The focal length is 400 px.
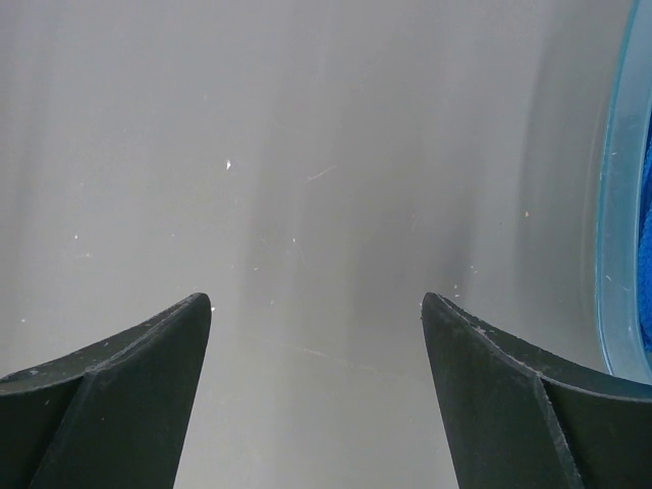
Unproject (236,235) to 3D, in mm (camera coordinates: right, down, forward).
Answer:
(-64, -9, 286)

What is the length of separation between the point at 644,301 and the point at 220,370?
25.5cm

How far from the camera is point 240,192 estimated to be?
288 mm

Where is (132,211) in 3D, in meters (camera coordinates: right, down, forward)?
(-0.154, -0.029, 0.318)

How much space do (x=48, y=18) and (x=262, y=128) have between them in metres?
0.258

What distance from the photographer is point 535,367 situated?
82 mm

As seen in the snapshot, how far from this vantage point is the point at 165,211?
0.308 metres

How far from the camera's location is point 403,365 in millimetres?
244

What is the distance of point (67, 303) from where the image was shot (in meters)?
0.333

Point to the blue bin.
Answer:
(611, 203)

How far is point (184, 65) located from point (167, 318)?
0.266 m

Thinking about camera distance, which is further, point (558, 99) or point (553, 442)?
point (558, 99)

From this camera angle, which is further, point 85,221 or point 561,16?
point 85,221

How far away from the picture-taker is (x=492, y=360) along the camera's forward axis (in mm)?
89

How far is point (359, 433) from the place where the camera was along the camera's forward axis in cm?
25.0

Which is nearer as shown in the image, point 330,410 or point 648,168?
point 648,168

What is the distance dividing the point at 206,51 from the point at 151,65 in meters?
0.053

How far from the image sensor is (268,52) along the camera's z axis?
289mm
